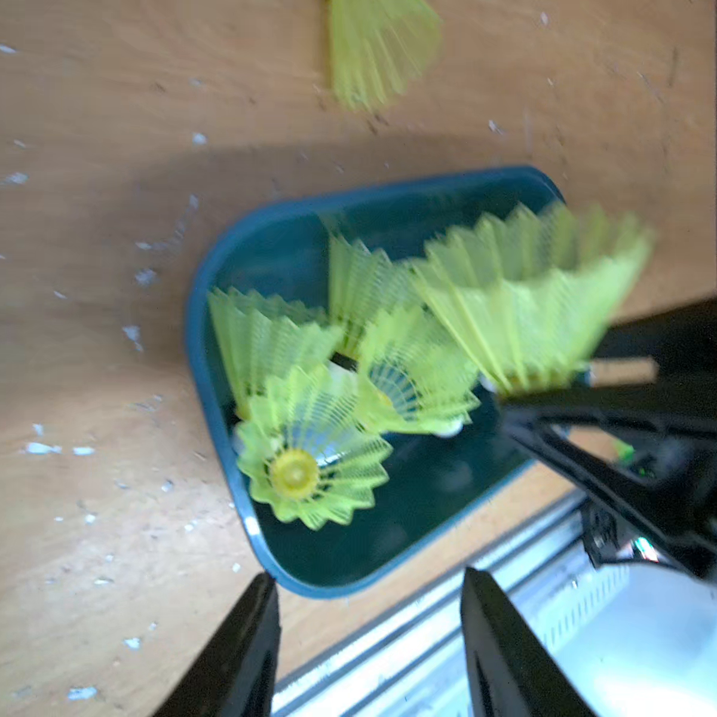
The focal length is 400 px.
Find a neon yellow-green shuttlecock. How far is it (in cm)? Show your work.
Location: (312, 459)
Edges: (269, 380), (349, 521)
Size in pixels = sqrt((349 - 269)^2 + (521 - 380)^2) = 162 px
Real size: about 7.7 cm
Distance = focal length * real size / size in pixels = 400 * 7.7 / 162 = 19.0 cm
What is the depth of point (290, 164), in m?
0.229
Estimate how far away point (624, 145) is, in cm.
41.2
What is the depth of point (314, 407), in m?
0.192
